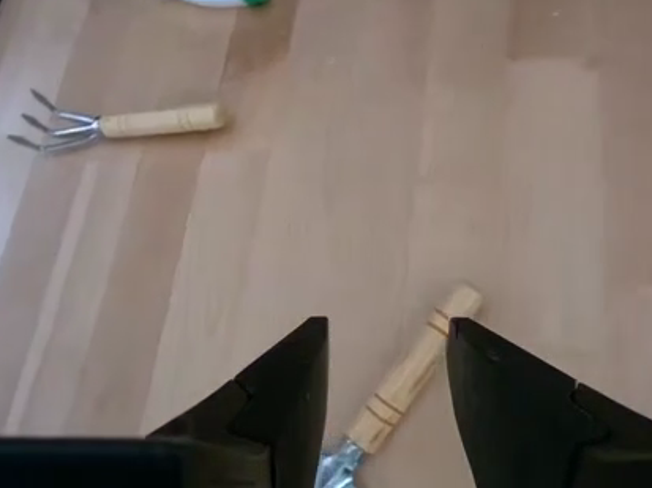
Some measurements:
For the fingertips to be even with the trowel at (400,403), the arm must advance 11.5 cm.
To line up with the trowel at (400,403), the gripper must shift right.
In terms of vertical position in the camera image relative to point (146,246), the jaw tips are further down.
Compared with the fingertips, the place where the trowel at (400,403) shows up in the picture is lower.
